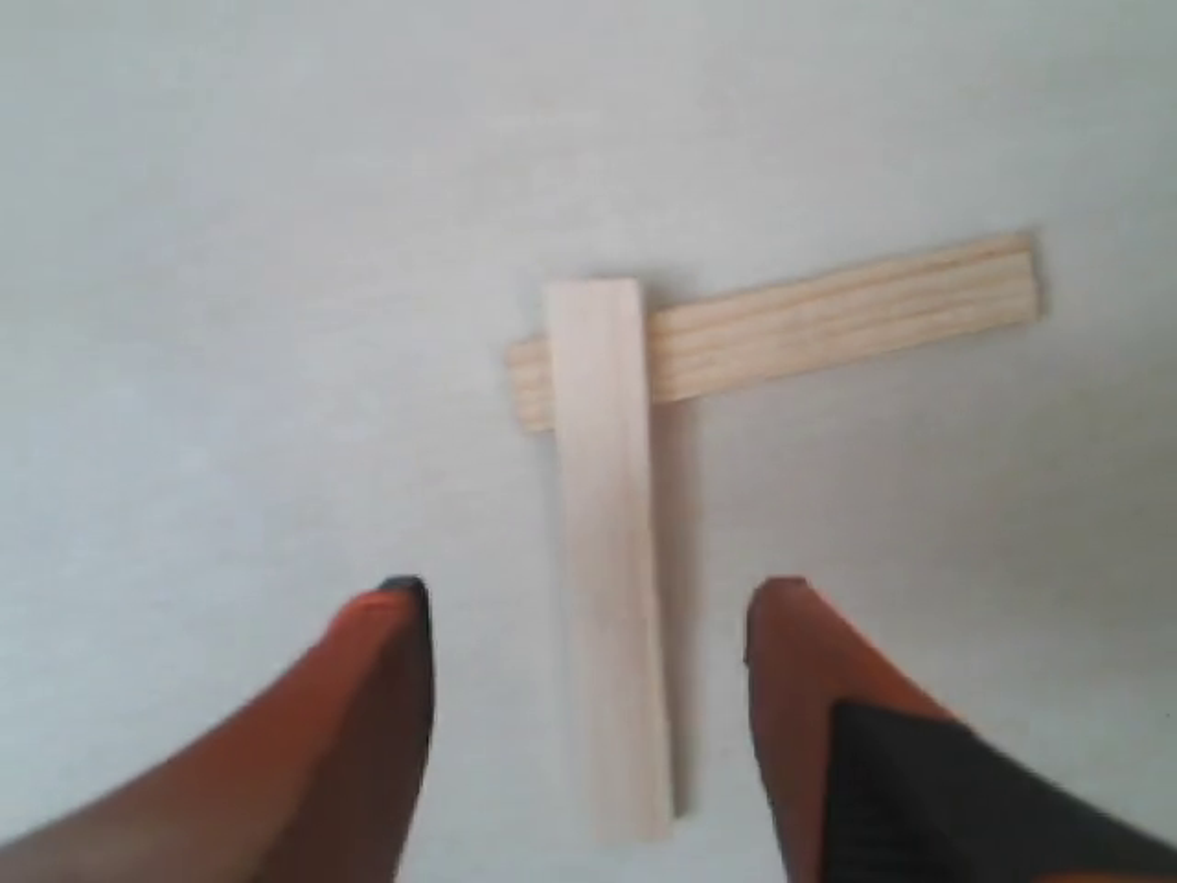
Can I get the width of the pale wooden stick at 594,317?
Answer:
Around 2.0 cm, I'd say.
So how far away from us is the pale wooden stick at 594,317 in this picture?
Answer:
19.9 cm or so.
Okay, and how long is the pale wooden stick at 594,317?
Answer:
That's around 12.2 cm.
